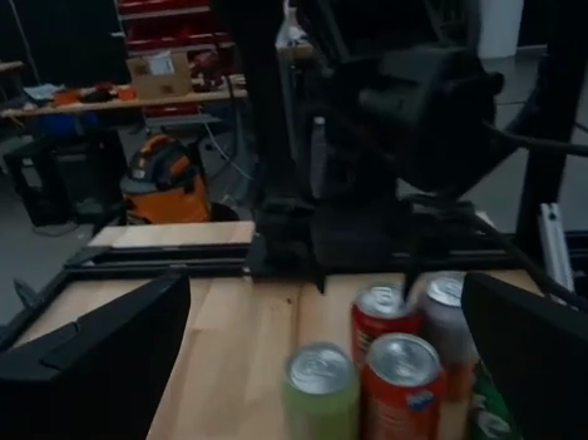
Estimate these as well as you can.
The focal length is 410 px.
Q: If the arms must not cross, with one working from the image's left and the other from its right, which object goes to the right arm, the green can at [489, 420] or the red cola can at [384, 316]?
A: The green can.
Q: In a mirrored copy of this image, which would be further left, the red cola can at [384, 316] or the green can at [489, 420]?
A: The green can.
